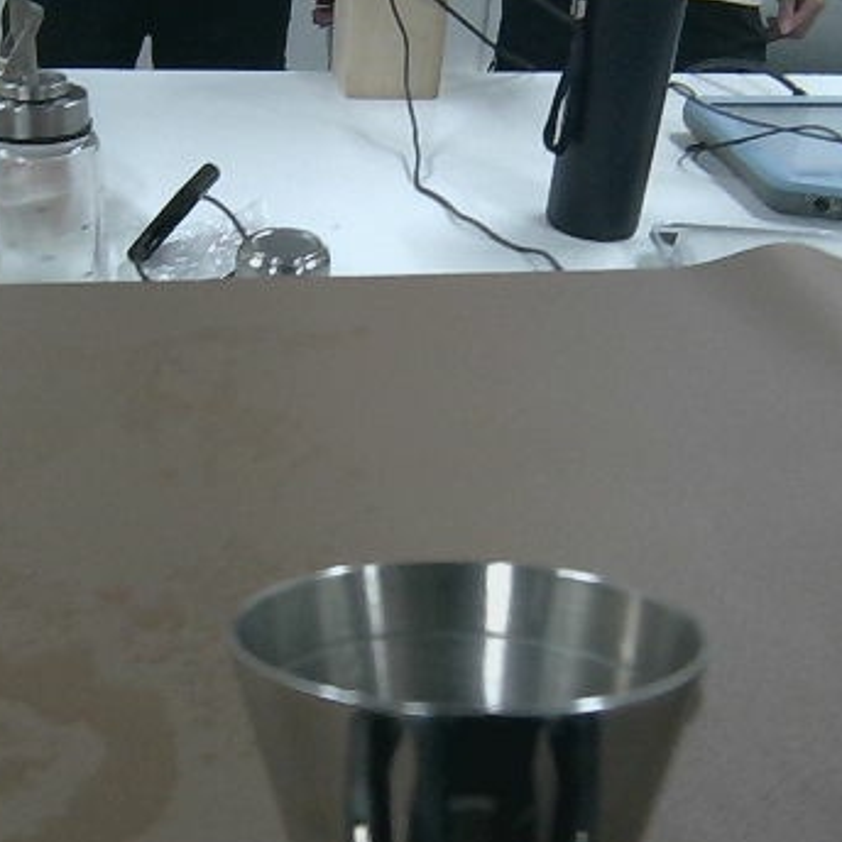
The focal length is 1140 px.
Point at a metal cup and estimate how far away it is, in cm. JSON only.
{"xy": [532, 769], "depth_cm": 17.1}
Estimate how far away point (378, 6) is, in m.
1.062
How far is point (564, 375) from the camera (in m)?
0.469
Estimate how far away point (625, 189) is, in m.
0.833
